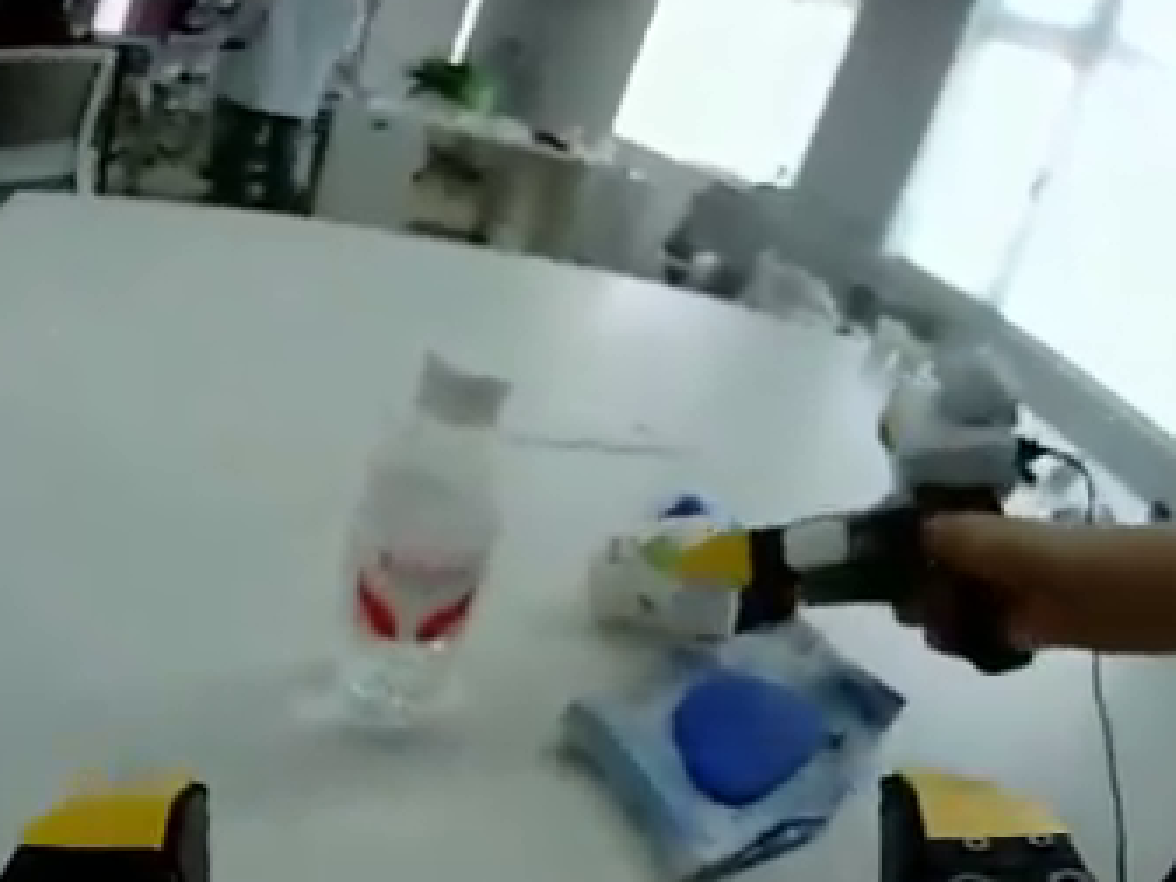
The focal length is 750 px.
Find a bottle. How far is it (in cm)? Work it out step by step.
Location: (425, 530)
Opposite edges: (355, 525), (486, 566)
Span in pixels = √((486 - 355)² + (566 - 525)²) = 137 px
Physical span ≈ 5.2 cm
Distance = focal length · physical span / span in pixels = 750 · 5.2 / 137 = 28.5 cm
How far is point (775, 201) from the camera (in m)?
2.699
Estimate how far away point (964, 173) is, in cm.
234.0
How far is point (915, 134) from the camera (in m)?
2.513
